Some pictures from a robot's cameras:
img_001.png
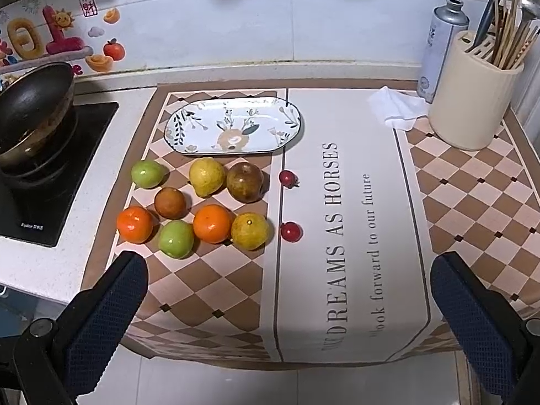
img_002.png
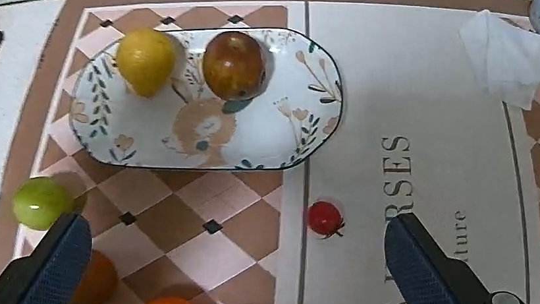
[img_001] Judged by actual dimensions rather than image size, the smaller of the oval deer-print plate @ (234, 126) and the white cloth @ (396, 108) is the white cloth.
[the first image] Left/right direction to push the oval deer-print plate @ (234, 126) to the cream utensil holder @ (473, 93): right.
